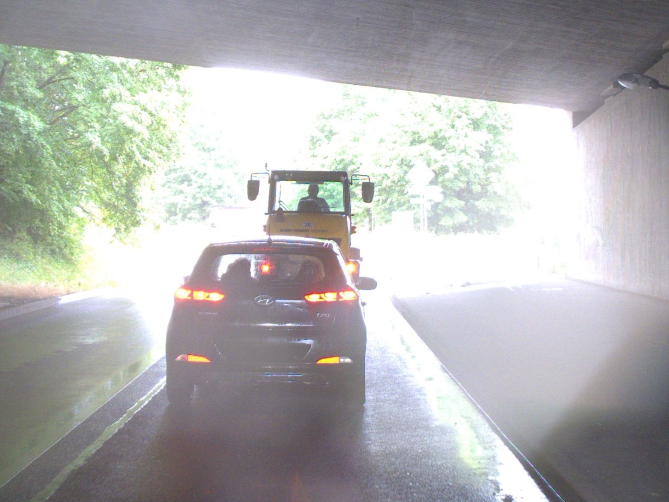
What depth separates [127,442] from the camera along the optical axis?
36.2ft

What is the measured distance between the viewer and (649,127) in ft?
99.9

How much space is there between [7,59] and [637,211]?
14.1 metres

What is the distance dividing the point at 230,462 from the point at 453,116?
203 feet

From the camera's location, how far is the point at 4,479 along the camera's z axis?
30.7 feet

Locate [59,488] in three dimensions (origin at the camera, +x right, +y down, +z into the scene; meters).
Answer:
(-1.64, 1.41, 9.00)

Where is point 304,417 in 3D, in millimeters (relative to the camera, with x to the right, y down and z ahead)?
(-247, 1344, 12272)

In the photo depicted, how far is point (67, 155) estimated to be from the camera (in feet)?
127

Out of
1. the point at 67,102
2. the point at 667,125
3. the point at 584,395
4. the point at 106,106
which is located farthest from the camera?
the point at 67,102

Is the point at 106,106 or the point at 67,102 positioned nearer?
the point at 106,106

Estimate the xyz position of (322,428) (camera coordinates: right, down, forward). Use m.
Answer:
(-0.10, 1.41, 12.09)

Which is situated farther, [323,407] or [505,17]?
[505,17]

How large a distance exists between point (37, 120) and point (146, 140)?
10.7ft

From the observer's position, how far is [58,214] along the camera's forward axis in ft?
134

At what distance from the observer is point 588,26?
1062 inches

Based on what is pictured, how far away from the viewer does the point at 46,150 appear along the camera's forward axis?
37.5 metres

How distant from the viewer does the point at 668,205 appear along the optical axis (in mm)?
28657

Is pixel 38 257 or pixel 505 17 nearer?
pixel 505 17

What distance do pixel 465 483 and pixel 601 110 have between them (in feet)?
96.0

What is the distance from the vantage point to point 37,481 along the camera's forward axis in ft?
30.2

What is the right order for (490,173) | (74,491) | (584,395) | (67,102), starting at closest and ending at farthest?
(74,491)
(584,395)
(67,102)
(490,173)

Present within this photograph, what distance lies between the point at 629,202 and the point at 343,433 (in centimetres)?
2164

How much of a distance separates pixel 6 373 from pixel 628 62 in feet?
59.9
